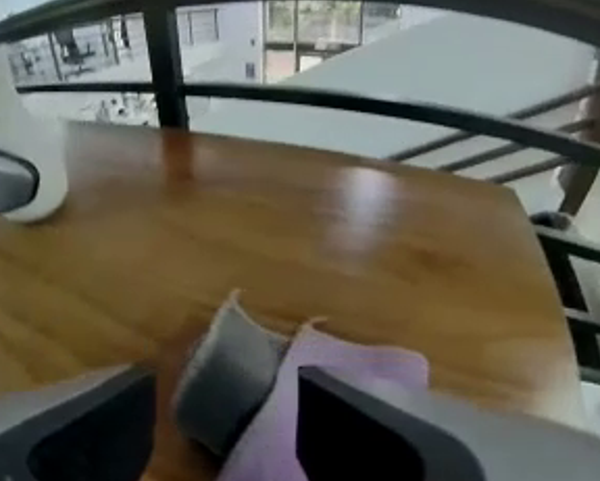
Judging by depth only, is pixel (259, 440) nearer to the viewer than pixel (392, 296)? Yes.
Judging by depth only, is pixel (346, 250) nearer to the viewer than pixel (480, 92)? Yes.
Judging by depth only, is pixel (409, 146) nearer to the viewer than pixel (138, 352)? No.
